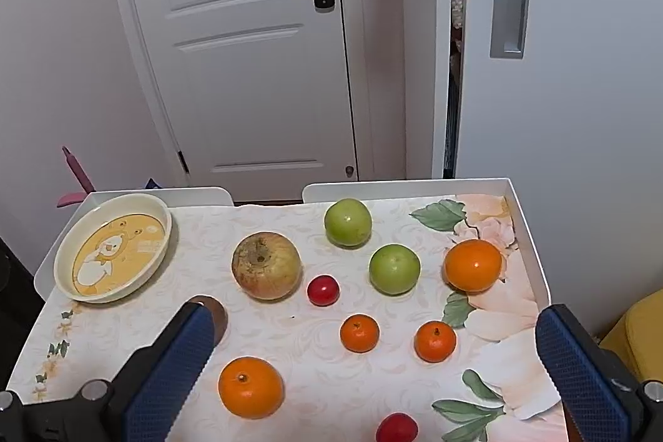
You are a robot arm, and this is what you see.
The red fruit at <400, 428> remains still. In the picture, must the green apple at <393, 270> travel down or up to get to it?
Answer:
down
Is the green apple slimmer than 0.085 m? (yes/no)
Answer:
Yes
